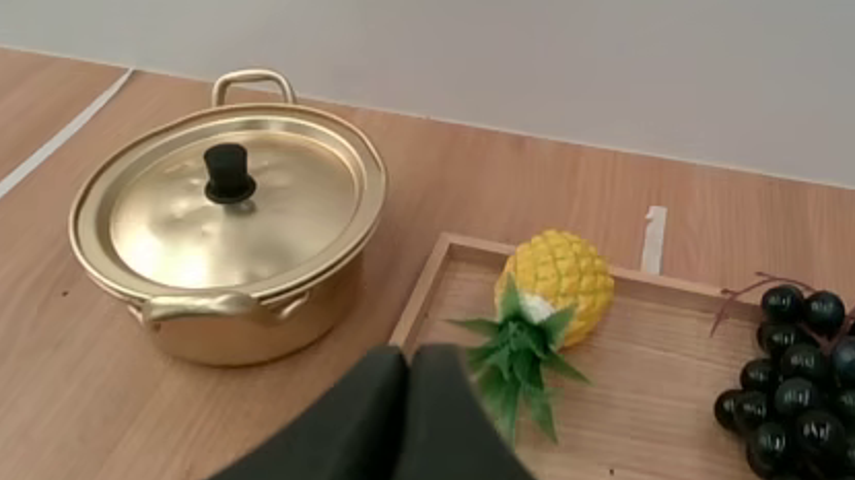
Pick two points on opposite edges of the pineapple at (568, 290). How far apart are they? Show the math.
Physical size: about 5.8 cm
Edges: (514, 254), (605, 314)
Size in pixels = sqrt((605 - 514)^2 + (314 - 254)^2) = 109 px
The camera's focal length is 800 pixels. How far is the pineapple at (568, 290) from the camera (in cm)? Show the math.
Distance = focal length * physical size / size in pixels = 800 * 5.8 / 109 = 42.6 cm
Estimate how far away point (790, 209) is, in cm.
56.2
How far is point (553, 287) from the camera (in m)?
0.409
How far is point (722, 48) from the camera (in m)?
0.541
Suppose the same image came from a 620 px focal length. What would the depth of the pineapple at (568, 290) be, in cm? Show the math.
Distance = focal length * physical size / size in pixels = 620 * 5.8 / 109 = 33.0 cm
